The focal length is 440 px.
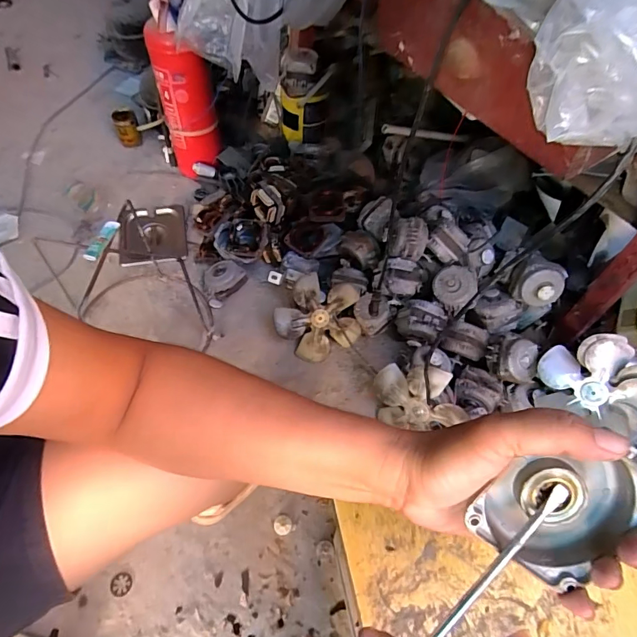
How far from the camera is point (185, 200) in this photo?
118.1cm

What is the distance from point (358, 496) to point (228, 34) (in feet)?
2.337

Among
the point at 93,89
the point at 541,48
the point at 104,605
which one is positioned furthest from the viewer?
the point at 93,89

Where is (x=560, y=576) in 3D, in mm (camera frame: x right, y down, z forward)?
(136, 146, 246)

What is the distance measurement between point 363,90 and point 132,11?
30.06 inches

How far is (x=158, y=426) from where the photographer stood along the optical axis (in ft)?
0.955

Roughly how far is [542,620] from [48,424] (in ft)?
1.202

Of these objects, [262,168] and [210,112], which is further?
[262,168]

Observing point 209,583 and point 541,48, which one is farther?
point 209,583

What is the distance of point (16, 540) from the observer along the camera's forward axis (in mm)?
330

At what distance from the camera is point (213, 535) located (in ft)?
2.395

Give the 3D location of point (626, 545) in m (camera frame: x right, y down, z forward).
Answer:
(0.164, 0.120, 0.231)

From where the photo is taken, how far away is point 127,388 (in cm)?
28.2

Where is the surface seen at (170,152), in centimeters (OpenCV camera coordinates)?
(-41.8, -47.0, 123.7)

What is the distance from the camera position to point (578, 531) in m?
0.258

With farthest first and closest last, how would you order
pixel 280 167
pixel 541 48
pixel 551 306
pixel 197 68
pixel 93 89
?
pixel 93 89 → pixel 280 167 → pixel 197 68 → pixel 551 306 → pixel 541 48

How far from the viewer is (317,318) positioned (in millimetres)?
910

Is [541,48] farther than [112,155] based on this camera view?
No

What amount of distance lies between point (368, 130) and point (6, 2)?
5.286 ft

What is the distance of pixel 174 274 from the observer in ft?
3.357

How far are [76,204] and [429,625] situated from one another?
117.9cm

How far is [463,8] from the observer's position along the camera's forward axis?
431 mm

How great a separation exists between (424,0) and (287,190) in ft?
1.886
